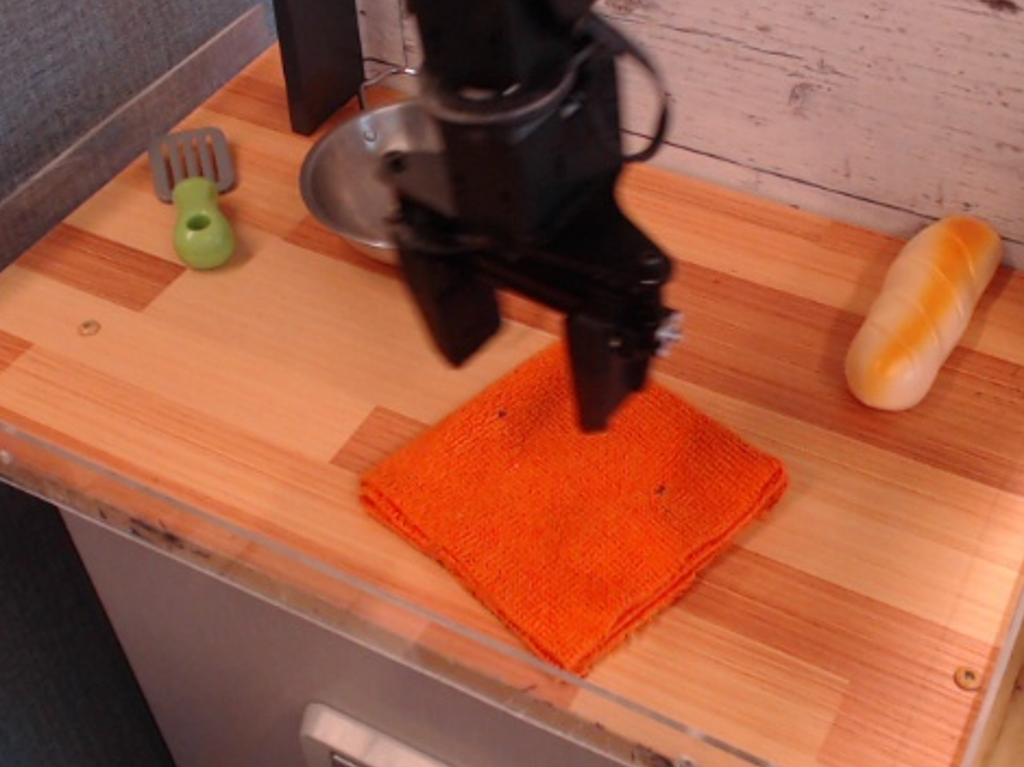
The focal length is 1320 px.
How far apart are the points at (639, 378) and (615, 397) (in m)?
0.011
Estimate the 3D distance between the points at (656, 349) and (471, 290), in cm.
7.8
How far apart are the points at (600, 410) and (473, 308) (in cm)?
6.1
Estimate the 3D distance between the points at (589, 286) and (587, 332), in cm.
1.7
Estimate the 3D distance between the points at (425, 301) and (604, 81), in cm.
9.2
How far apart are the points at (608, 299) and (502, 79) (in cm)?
6.8
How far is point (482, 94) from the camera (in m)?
0.330
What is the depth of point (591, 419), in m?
0.389
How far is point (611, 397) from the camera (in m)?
0.378
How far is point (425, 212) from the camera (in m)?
0.390
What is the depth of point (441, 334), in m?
0.413
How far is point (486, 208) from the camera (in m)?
0.359
